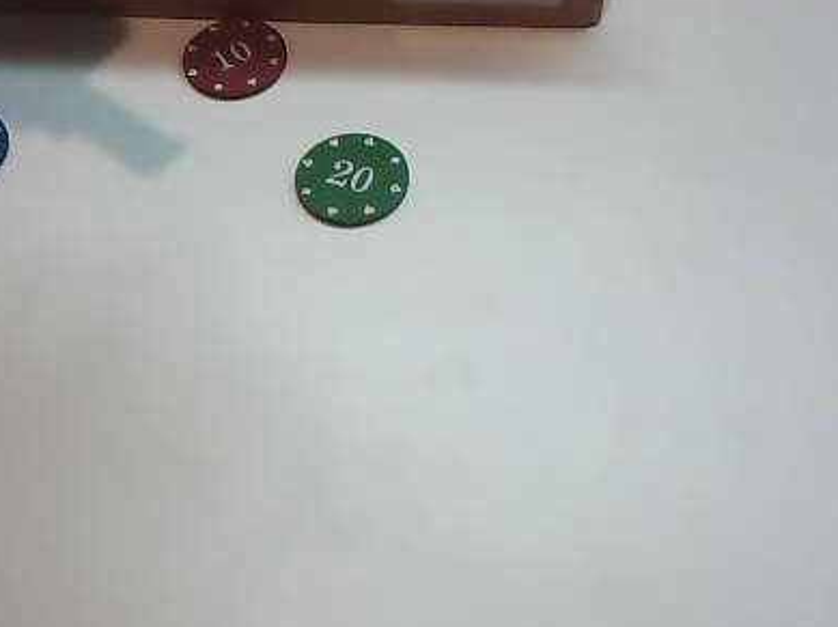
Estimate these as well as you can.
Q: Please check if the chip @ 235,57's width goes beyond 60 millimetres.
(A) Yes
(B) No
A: (B)
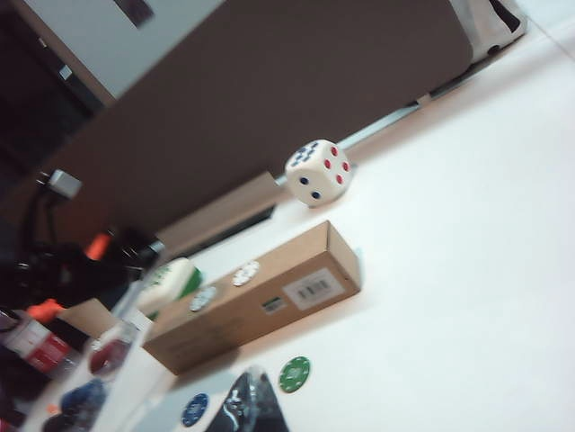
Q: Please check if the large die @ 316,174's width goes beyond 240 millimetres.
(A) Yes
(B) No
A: (B)
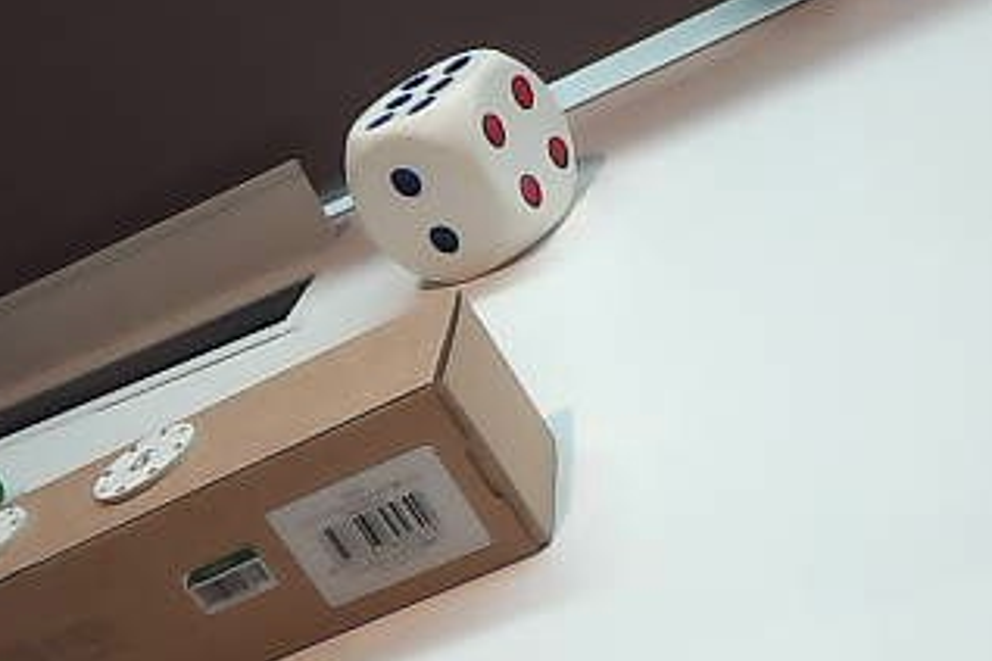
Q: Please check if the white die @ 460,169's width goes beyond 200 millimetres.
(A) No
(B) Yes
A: (A)
